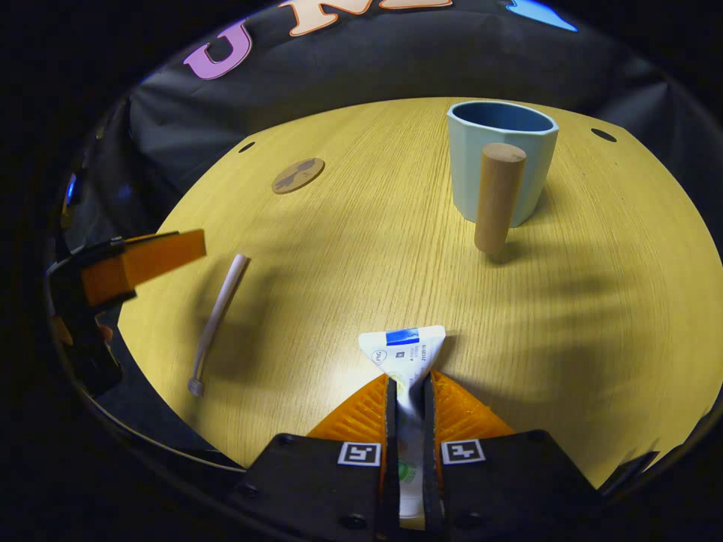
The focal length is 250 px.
[request] How far does the toothpaste @ x=406, y=354 lie from the point of view of this shot, in cm?
[reply] 12.2 centimeters
[request] How far is the surface at x=215, y=268 from where the picture was taken, in cm?
[reply] 27.4 centimeters
[request] What depth would a depth sensor at the camera report for the cup @ x=467, y=165, in cm?
[reply] 14.0 centimeters
[request] How far back from the lens is the surface at x=245, y=152, in cm?
[reply] 52.2 centimeters
[request] Which is closest to the camera between the surface at x=410, y=349 and the surface at x=318, y=322?
[reply] the surface at x=410, y=349
[request] What is the depth value of the surface at x=205, y=287, in cm?
[reply] 26.4 centimeters
[request] What's the depth of the surface at x=382, y=128 in this frame, in cm?
[reply] 34.4 centimeters
